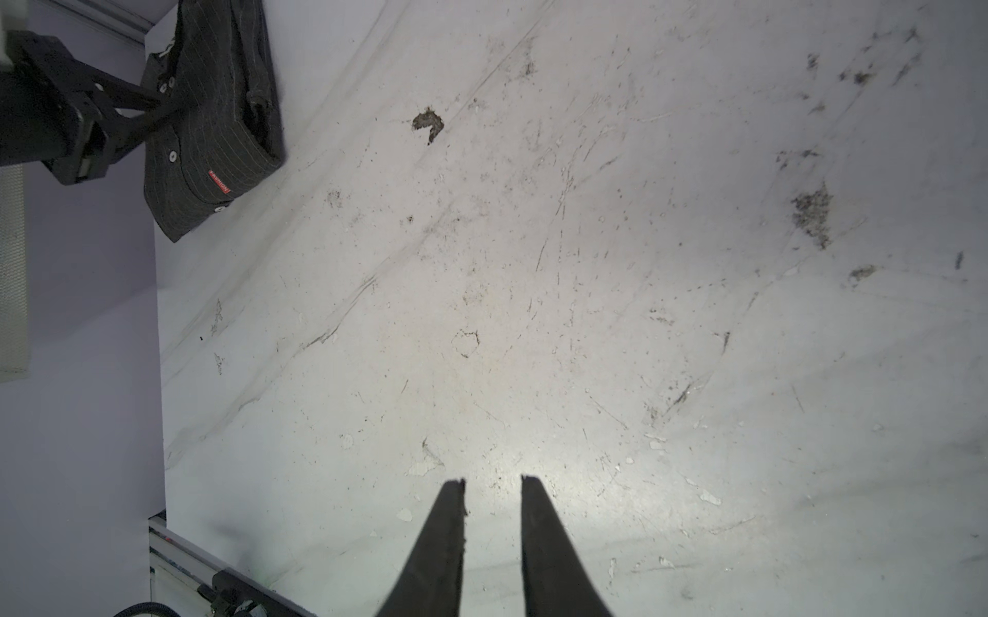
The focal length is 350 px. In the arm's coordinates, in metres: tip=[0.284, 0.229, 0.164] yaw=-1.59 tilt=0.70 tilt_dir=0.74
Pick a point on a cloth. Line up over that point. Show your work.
Cloth: pixel (211, 155)
Where the gripper would land: (600, 386)
Gap right in the picture ≈ -0.381 m
Gap up in the picture ≈ 0.198 m
Picture right, in the arm's axes = (cos(yaw), sin(yaw)) = (cos(-1.59), sin(-1.59)) = (-0.019, -1.000)
Picture up, in the arm's axes = (-sin(yaw), cos(yaw)) = (1.000, -0.019)
Move = gap right * picture right + gap up * picture up = -0.381 * (-0.019, -1.000) + 0.198 * (1.000, -0.019) = (0.205, 0.377) m
New position = tip + move = (0.284, 0.229) + (0.205, 0.377) = (0.489, 0.606) m
Length of the move = sqrt(0.205^2 + 0.377^2) = 0.429 m
Lined up to begin with (within 0.02 m)? 0.429 >= 0.02, so no
